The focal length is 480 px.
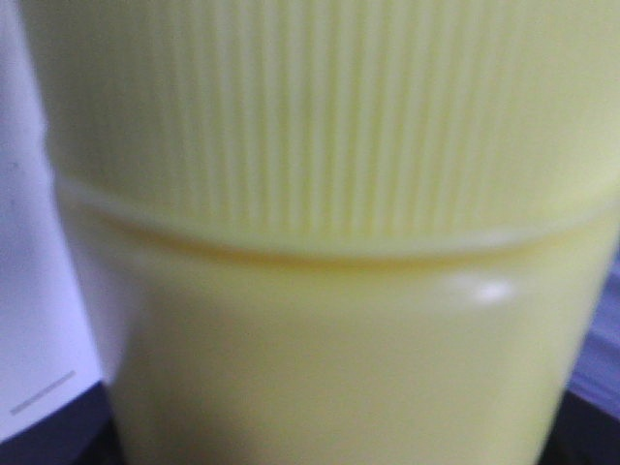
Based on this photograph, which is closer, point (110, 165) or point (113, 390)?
point (113, 390)

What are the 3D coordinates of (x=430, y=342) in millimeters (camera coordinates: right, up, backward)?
(20, -20, -78)

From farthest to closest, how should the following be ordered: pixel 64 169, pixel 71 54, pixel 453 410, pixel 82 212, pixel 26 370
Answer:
pixel 26 370
pixel 64 169
pixel 82 212
pixel 71 54
pixel 453 410

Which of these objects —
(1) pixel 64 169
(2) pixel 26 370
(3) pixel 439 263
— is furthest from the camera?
(2) pixel 26 370

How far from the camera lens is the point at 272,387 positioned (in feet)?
0.25

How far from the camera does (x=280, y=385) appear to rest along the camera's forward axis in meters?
0.08

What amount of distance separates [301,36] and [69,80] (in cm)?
5.6

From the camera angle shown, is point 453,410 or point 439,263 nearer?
point 453,410

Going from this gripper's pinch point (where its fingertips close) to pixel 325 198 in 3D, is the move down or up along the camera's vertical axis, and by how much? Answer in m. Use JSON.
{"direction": "up", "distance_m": 0.038}

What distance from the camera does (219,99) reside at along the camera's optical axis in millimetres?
75

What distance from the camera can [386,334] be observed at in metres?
0.08

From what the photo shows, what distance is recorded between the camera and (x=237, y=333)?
0.222 feet

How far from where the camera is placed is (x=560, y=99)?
94 millimetres

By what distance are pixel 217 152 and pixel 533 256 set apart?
8.5 cm

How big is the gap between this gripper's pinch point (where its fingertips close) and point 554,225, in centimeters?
6.7

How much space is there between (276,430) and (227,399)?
1.1 cm

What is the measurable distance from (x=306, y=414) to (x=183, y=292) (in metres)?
0.03

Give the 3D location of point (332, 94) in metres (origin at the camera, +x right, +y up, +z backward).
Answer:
(0.004, 0.020, -0.074)

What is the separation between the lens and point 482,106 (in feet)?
0.28

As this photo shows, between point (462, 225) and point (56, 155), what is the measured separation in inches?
6.59

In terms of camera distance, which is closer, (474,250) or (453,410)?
(453,410)

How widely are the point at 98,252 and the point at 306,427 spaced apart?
0.07m

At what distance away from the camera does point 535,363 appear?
94mm

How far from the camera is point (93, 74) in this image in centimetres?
8.9

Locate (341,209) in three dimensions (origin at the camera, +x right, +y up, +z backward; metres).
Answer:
(0.010, 0.003, -0.134)

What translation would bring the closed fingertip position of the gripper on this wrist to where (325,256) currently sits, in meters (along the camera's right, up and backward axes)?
(0.002, 0.022, -0.016)

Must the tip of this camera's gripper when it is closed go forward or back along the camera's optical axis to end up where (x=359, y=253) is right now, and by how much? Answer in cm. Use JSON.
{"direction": "forward", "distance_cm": 2.1}
